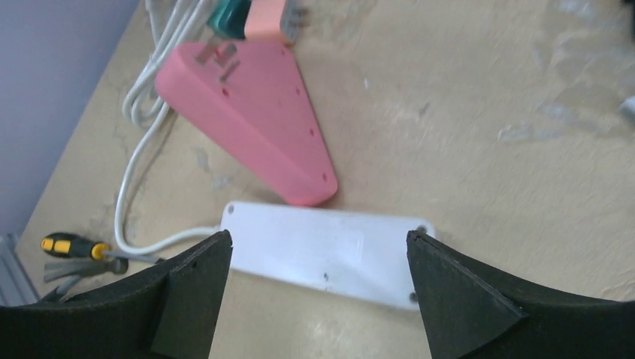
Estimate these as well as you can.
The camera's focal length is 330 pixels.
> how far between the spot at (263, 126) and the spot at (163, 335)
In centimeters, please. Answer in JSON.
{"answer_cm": 14.2}
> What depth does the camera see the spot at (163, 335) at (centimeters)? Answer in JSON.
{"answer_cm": 8.6}
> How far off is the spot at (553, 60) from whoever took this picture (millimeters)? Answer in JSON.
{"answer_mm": 198}
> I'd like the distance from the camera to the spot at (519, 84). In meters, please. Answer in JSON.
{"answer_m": 0.204}
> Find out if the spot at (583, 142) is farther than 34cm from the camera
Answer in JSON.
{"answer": false}
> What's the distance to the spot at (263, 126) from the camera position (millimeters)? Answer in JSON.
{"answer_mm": 205}
